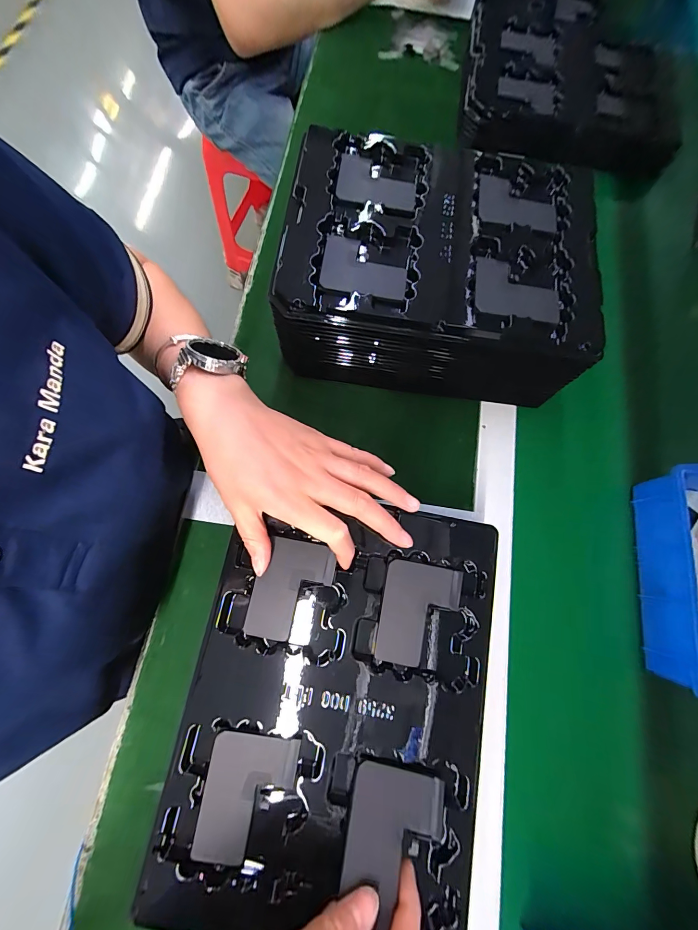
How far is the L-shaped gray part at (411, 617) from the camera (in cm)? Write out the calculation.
Opposite edges: (426, 564), (407, 668)
Real span ≈ 8.3 cm
Span in pixels = sqrt((426 - 407)^2 + (668 - 564)^2) = 106 px
Focal length ≈ 360 px
Distance from the camera = focal length * real span / span in pixels = 360 * 8.3 / 106 = 28.2 cm
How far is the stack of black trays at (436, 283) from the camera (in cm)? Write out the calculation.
Opposite edges: (276, 254), (603, 302)
Real span ≈ 34.9 cm
Span in pixels = sqrt((603 - 276)^2 + (302 - 254)^2) = 331 px
Distance from the camera = focal length * real span / span in pixels = 360 * 34.9 / 331 = 38.0 cm
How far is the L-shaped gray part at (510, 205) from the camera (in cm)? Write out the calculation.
Opposite edges: (478, 197), (555, 210)
Real span ≈ 7.6 cm
Span in pixels = sqrt((555 - 478)^2 + (210 - 197)^2) = 78 px
Distance from the camera = focal length * real span / span in pixels = 360 * 7.6 / 78 = 35.1 cm
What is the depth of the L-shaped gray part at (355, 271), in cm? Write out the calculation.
Opposite edges: (322, 261), (406, 276)
Real span ≈ 7.7 cm
Span in pixels = sqrt((406 - 322)^2 + (276 - 261)^2) = 85 px
Distance from the camera = focal length * real span / span in pixels = 360 * 7.7 / 85 = 32.6 cm
